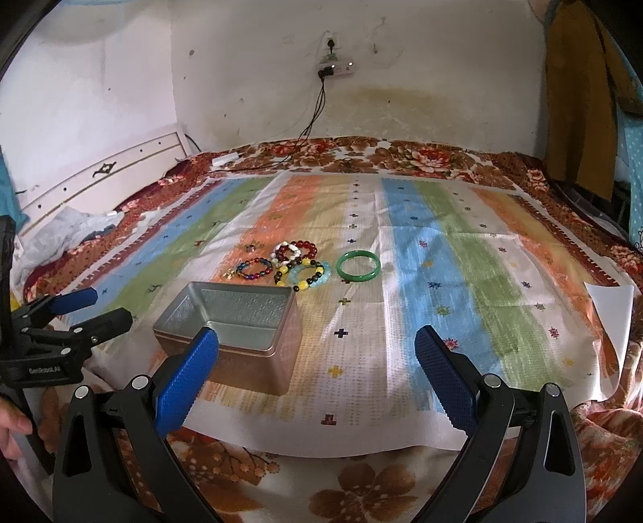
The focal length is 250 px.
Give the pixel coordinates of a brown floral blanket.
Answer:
(362, 483)

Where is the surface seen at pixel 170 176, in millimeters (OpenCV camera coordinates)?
(-751, -435, 1020)

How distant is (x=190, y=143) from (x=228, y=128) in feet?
0.981

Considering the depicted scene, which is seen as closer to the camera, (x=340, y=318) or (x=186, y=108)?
(x=340, y=318)

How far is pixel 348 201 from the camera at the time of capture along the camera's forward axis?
2.119ft

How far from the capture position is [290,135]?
3.786 ft

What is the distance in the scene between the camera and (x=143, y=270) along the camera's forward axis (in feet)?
1.399

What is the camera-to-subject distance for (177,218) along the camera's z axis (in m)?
0.642

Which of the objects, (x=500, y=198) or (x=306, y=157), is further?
(x=306, y=157)

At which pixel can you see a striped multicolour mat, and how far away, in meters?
[442, 250], 0.437 meters

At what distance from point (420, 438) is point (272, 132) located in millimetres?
1352

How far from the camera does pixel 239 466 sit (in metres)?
0.161

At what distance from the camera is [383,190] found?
0.705 metres

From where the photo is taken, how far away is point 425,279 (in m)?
0.375

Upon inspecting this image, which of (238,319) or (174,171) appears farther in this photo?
(174,171)

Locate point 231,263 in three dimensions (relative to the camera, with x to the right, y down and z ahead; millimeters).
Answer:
(-165, 0, 439)

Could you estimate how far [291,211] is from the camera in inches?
24.20

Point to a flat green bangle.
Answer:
[358, 266]

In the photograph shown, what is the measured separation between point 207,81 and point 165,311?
1.424 meters

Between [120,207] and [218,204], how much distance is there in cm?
52.9
